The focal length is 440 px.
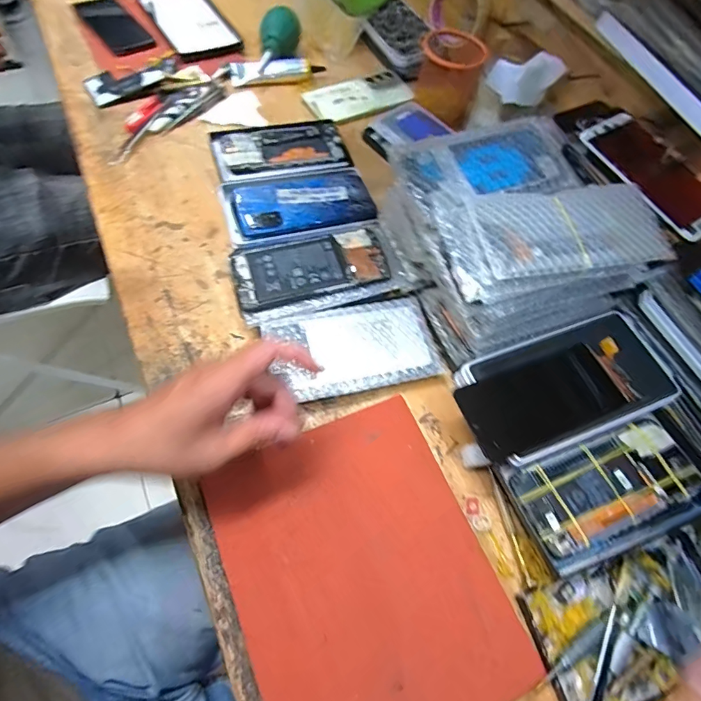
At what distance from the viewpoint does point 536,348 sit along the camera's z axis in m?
0.412

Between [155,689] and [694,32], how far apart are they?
0.723 meters

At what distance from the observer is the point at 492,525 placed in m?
0.387

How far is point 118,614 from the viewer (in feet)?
1.262

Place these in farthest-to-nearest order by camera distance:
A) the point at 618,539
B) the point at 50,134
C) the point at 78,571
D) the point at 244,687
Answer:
the point at 50,134
the point at 78,571
the point at 618,539
the point at 244,687

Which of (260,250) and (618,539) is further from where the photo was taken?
(260,250)

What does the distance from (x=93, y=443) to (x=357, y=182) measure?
0.408 m

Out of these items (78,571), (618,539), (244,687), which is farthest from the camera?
(78,571)

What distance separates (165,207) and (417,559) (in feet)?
1.515

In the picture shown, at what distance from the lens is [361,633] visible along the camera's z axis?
1.086 feet

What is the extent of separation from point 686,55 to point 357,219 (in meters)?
0.319

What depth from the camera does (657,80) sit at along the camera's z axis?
0.373 metres

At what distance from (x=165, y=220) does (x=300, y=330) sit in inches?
8.81

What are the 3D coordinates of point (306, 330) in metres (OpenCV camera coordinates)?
(-0.044, -0.020, 0.430)

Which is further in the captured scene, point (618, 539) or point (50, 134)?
point (50, 134)

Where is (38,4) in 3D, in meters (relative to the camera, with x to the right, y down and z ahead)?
(-0.482, -0.535, 0.678)

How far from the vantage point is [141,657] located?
39.2 cm

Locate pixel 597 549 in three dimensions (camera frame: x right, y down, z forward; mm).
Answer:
(193, 156, 343)

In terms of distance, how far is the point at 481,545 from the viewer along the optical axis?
0.378m

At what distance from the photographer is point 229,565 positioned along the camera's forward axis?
345 mm

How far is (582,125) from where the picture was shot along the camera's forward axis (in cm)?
44.6

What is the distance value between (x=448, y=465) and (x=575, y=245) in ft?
0.727
